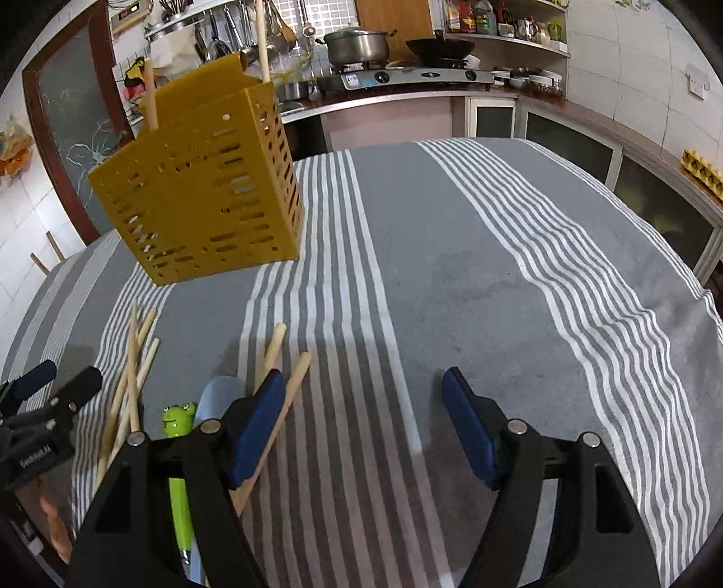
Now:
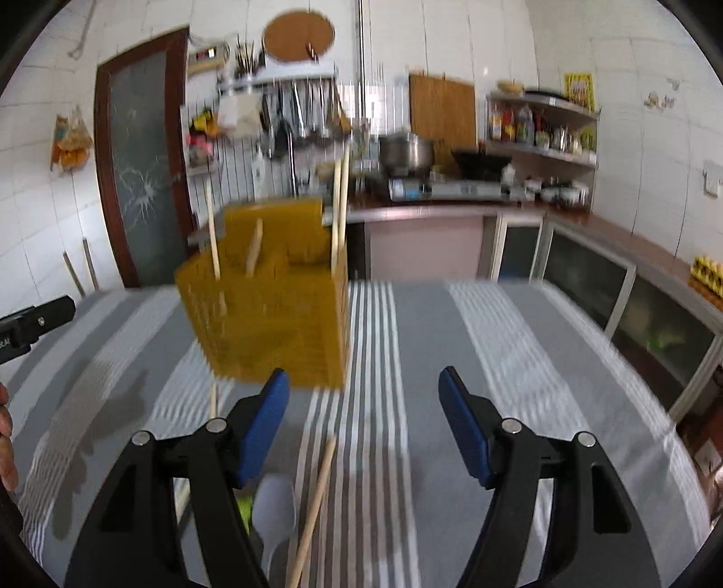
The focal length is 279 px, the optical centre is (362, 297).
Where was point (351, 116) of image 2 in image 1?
[293, 25]
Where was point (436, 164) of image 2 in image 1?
[392, 59]
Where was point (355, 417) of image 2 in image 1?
[312, 282]
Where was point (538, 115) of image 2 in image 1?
[499, 7]
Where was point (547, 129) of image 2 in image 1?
[510, 20]
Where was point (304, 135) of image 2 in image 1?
[245, 52]
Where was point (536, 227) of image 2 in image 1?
[508, 108]
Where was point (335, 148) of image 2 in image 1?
[281, 59]
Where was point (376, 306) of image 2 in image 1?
[332, 169]
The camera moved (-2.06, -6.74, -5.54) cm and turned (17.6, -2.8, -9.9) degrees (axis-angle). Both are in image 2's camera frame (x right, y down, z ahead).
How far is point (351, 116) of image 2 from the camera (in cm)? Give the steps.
In image 1: (293, 25)
Lens distortion: too large to triangulate
Depth ≈ 120.7 cm
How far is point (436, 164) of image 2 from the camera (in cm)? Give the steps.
In image 1: (392, 59)
Lens distortion: too large to triangulate
Depth ≈ 132.4 cm
